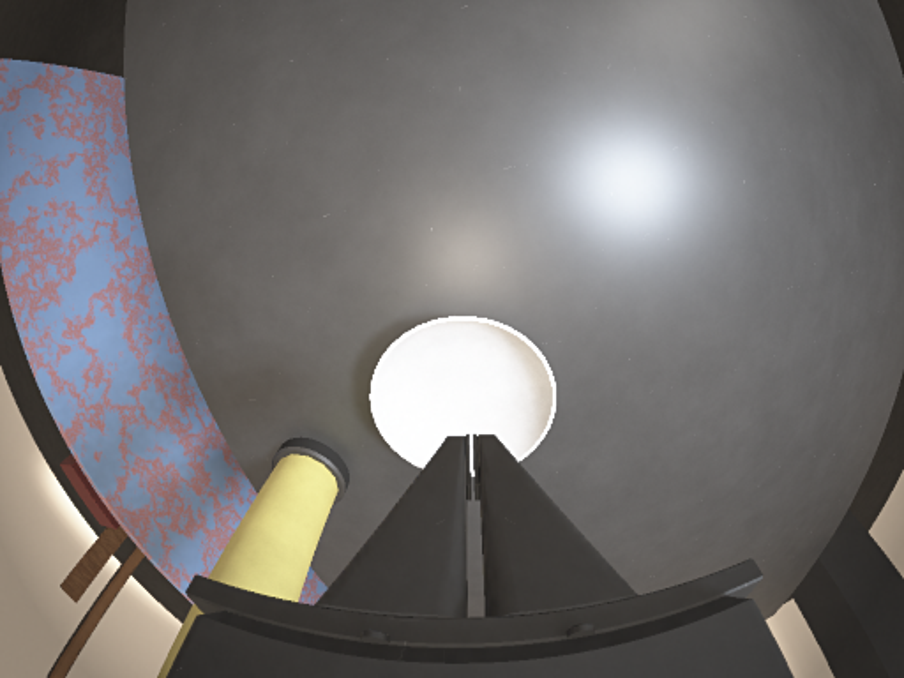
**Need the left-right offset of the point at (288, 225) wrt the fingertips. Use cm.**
Left 15.2cm.

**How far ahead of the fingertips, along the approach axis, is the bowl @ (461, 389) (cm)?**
About 18.9cm.

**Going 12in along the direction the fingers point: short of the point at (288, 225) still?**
No.

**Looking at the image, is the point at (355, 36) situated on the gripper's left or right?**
Left.

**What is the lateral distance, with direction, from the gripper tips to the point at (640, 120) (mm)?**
Right 147mm.

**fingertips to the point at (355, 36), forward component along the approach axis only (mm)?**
About 194mm.

